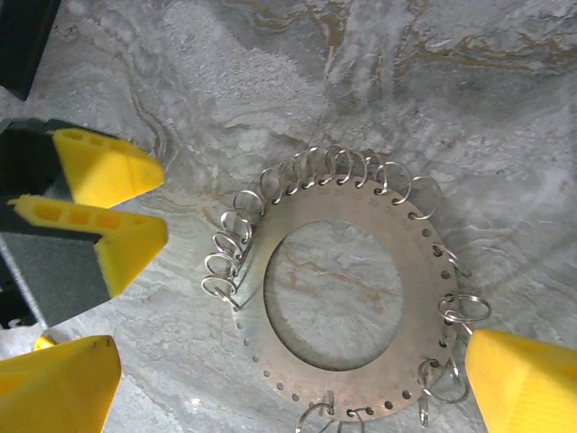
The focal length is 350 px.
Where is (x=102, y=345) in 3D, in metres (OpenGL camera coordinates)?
(-0.047, -0.032, -0.088)

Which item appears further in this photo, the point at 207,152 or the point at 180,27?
the point at 180,27

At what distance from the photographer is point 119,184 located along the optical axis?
221 mm

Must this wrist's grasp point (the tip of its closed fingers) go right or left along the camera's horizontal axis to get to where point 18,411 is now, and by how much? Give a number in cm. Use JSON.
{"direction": "left", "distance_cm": 4.9}

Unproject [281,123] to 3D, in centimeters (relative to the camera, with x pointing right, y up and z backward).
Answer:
(-0.5, 6.1, -22.9)

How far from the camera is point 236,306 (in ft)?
0.745

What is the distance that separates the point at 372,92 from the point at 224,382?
208 mm

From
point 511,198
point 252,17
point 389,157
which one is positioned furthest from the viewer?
point 252,17

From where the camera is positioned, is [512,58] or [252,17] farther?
[252,17]

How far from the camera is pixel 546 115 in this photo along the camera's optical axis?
0.163m

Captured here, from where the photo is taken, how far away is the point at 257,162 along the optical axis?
0.236 m

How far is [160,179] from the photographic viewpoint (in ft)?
0.749

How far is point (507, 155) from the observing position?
0.169 m

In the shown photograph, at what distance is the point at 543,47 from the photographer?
0.165 meters

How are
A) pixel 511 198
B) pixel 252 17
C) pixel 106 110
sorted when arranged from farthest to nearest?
pixel 106 110 → pixel 252 17 → pixel 511 198

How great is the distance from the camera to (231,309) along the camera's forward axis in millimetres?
236

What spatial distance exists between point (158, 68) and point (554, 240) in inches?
11.60

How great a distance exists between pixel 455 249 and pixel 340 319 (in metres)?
0.074

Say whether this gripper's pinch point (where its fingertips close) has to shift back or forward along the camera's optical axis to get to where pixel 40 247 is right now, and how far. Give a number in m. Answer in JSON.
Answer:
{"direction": "forward", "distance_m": 0.044}

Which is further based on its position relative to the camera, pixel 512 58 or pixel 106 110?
pixel 106 110

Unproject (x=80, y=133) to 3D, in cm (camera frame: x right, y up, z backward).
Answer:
(-12.7, 5.0, -21.1)

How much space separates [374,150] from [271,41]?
0.354 ft

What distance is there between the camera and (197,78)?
0.267 m

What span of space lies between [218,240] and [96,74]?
0.216 m

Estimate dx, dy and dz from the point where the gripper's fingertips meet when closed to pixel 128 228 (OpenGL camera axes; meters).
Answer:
(-0.074, 0.030, -0.066)

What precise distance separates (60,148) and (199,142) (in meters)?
0.090

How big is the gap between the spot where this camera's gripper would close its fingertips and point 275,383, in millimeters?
142
